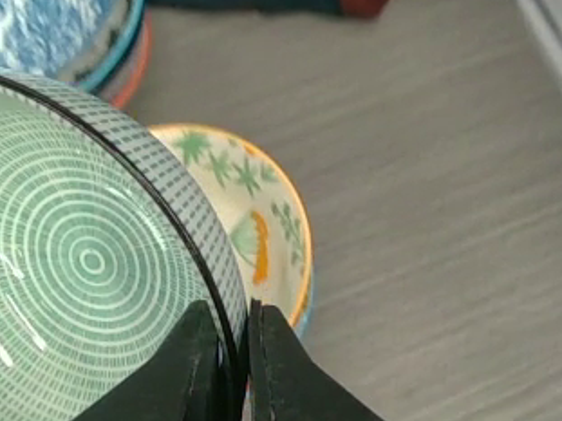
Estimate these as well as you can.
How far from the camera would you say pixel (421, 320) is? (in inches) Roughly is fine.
15 in.
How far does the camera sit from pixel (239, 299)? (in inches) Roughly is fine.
5 in.
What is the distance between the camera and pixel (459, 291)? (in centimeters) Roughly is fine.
38 cm.
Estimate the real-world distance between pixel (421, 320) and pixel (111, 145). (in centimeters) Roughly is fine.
29 cm.
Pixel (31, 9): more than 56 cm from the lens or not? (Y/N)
N.
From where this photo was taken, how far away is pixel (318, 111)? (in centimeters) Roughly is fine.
41 cm.
